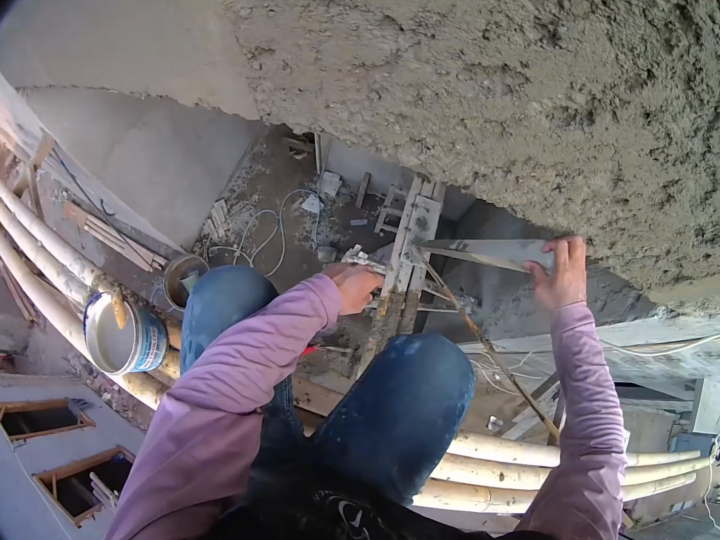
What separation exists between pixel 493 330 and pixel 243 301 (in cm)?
156.3

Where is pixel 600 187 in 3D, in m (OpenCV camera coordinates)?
(0.297, -0.109, 0.298)

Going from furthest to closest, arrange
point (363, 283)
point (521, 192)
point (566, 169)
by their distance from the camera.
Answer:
point (363, 283) → point (521, 192) → point (566, 169)

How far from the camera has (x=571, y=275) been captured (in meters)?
0.386

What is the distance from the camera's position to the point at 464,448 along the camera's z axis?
72.9 cm

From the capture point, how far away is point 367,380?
0.445 metres

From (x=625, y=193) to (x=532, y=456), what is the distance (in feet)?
2.712

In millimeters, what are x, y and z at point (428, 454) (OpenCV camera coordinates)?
(91, 267, 387)

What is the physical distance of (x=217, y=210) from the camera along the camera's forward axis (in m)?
3.692

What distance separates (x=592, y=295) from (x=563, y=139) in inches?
35.30

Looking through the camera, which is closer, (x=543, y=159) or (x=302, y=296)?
(x=543, y=159)

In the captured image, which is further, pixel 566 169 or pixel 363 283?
pixel 363 283

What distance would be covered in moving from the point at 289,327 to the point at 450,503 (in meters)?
0.692

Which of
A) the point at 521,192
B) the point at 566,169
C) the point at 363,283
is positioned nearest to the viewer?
the point at 566,169

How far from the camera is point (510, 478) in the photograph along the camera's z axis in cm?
69.5

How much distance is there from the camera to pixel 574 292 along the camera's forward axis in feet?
1.273

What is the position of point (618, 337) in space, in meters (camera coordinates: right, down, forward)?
(0.806, 0.212, 0.714)

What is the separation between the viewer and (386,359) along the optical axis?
44.8 centimetres

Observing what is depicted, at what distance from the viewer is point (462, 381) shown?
1.337 ft

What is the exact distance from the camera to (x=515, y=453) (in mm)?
720

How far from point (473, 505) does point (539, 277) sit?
0.675 m

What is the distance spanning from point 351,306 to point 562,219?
351 mm
